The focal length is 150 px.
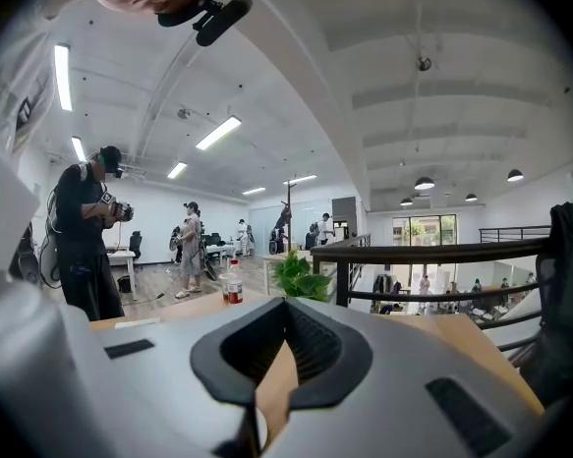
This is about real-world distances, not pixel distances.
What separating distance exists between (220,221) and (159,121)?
184.10 inches

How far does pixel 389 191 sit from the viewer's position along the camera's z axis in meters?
6.28

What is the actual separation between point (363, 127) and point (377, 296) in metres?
4.10

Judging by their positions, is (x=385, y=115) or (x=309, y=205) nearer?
(x=385, y=115)

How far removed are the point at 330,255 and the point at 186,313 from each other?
2.449ft

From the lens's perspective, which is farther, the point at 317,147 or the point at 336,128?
the point at 317,147

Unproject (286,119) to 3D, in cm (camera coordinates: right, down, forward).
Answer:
(1.1, -260.1, 305.3)

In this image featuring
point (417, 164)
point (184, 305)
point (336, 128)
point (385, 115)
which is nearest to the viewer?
point (184, 305)

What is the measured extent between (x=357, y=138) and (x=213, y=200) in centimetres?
610.3

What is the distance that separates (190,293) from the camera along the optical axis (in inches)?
102.70

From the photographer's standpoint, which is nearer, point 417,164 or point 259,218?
point 417,164

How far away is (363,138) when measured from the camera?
351.7 centimetres

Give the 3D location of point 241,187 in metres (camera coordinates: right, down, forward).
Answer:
(-2.236, -2.071, 7.030)

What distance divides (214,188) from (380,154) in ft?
22.09

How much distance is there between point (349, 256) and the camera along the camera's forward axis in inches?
27.71

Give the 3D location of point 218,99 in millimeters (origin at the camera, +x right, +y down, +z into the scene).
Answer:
(-1349, -2594, 2249)

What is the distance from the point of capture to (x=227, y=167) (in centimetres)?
540.3

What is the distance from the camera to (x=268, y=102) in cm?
250.8

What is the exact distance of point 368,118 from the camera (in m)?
2.78

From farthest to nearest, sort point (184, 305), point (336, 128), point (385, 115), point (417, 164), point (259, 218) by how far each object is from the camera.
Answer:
1. point (259, 218)
2. point (417, 164)
3. point (385, 115)
4. point (336, 128)
5. point (184, 305)

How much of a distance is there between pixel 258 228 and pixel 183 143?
179.04 inches

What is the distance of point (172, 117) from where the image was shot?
239.2cm

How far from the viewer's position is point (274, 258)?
79.04 inches
